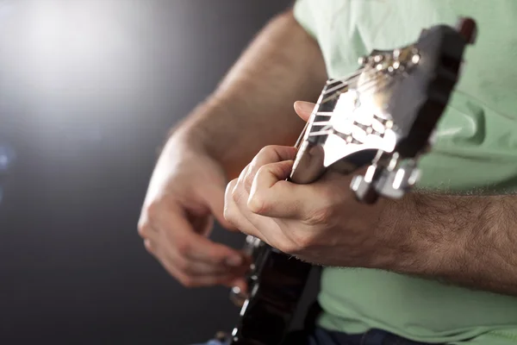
Checking: how far is the headstock from my camera right now?
Seen from the camera, the headstock lies at a depth of 23.2 inches.

So how far away from us is the point at (x=384, y=279) in this picture?
From the viewpoint of this photo, the point at (x=384, y=279) is 32.1 inches away.

Report the depth value at the point at (x=346, y=256).
The distance from the camera to the point at (x=346, y=256) is 26.6 inches.

